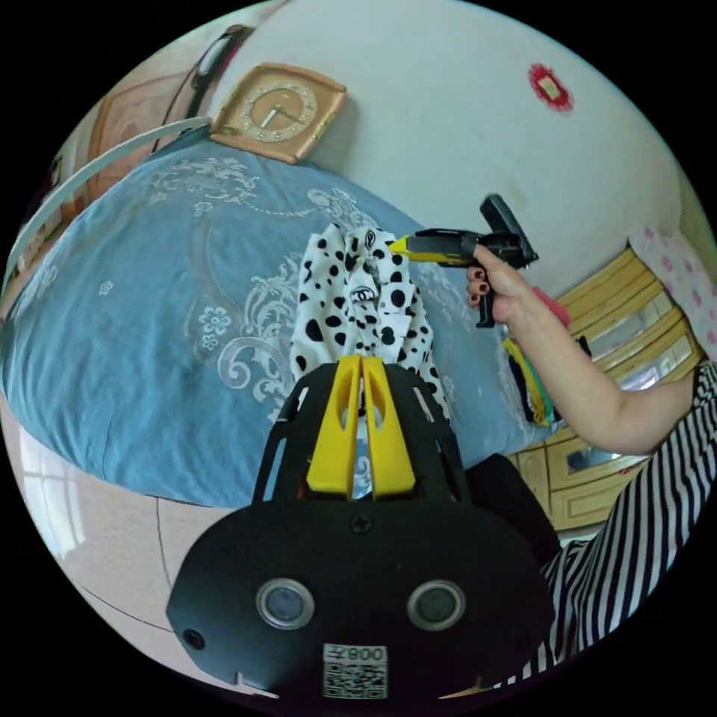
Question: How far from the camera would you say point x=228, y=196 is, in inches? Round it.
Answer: 13

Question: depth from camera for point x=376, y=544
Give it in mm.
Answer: 41

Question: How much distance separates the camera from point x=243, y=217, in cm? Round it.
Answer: 34

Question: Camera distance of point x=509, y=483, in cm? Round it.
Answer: 40

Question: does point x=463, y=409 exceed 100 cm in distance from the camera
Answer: no

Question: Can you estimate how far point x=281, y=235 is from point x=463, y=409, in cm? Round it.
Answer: 58

